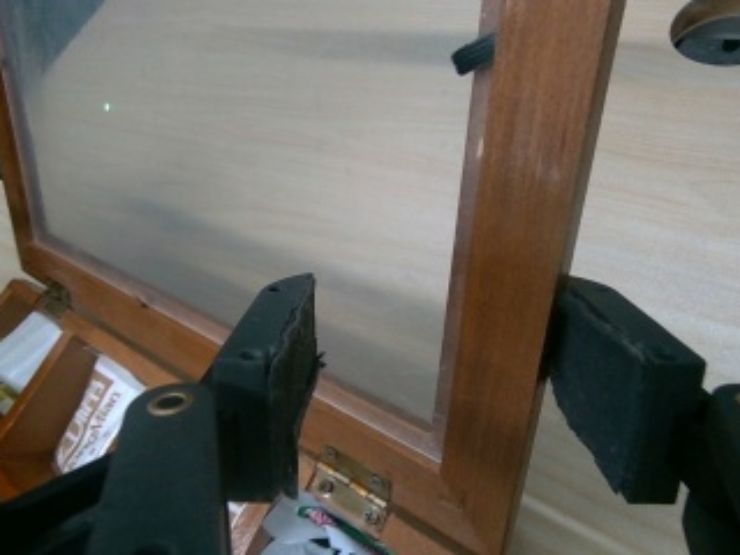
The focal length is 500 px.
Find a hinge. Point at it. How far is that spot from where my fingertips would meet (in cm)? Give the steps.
Where the fingertips would meet: pixel (427, 306), depth ≈ 11.2 cm
Hinge: pixel (350, 489), depth ≈ 13.8 cm
Ahead = object depth - fingertip depth = 13.8 - 11.2 = 2.6 cm
Right of the fingertips ≈ -1.9 cm
Down from the fingertips ≈ 5.2 cm
Straight-line distance = √(ahead² + right² + down²) = √(2.6² + (-1.9)² + 5.2²) = 6.1 cm
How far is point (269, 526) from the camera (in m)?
0.144
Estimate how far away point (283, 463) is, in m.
0.076
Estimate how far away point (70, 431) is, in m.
0.210
